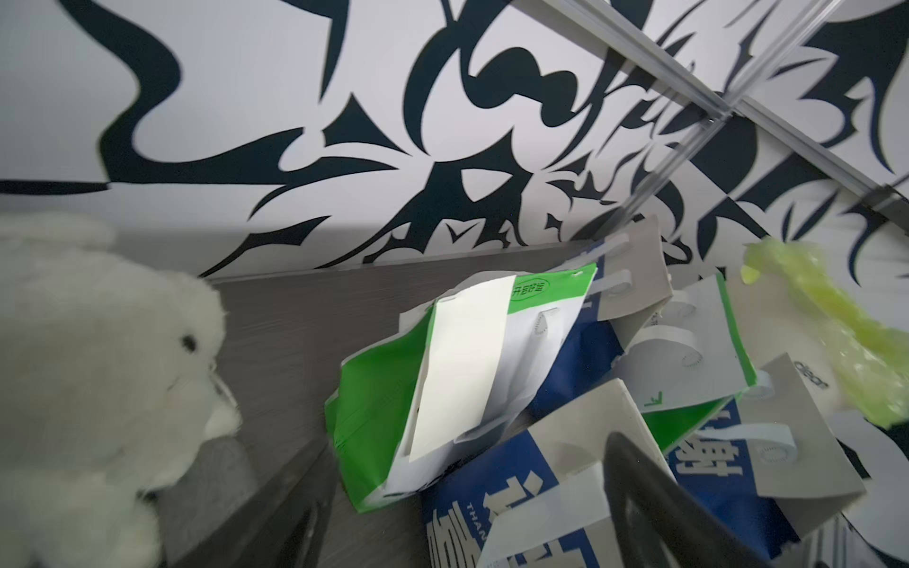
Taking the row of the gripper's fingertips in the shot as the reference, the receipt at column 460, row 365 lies above it.
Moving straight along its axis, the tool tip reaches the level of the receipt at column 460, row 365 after 0.107 meters.
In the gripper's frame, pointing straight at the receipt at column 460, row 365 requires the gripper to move down.
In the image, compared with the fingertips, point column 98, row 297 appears higher.
